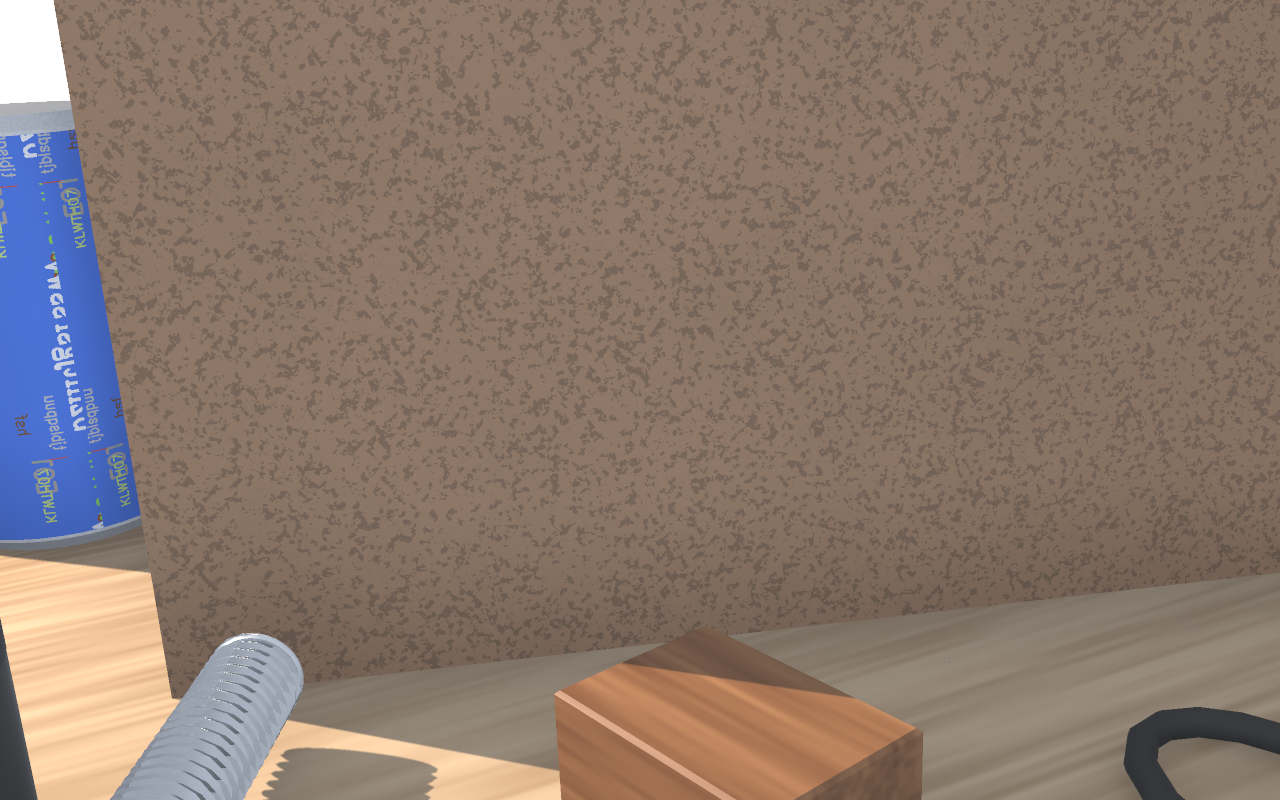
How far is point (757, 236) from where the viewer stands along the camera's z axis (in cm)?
28.0

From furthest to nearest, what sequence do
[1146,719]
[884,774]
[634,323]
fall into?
[634,323]
[1146,719]
[884,774]

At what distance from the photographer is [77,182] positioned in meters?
0.353

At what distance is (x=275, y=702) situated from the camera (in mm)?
250

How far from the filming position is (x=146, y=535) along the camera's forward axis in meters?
0.278

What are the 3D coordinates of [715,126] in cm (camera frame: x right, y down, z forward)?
(1.6, -5.7, 27.2)

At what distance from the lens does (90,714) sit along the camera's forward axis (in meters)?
0.285

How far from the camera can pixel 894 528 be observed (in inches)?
12.04

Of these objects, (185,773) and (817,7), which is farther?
(817,7)

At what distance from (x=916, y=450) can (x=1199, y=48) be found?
10.7cm

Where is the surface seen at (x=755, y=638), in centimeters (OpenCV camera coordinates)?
(2.7, 5.6, 30.5)

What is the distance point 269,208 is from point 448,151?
3.8 centimetres

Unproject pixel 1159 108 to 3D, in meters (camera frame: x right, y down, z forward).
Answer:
(0.114, -0.064, 0.286)

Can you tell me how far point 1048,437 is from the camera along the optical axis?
30.5cm

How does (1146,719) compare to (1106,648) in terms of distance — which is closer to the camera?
(1146,719)

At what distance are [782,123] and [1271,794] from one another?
160mm

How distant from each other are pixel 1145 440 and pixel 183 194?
0.732ft

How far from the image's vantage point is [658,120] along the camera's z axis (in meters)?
0.270

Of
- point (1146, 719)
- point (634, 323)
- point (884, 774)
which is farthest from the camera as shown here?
point (634, 323)

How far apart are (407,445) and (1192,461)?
0.186 metres

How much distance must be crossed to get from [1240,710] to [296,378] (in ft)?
0.680

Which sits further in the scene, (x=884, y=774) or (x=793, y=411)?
(x=793, y=411)

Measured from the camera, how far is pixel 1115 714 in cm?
26.7
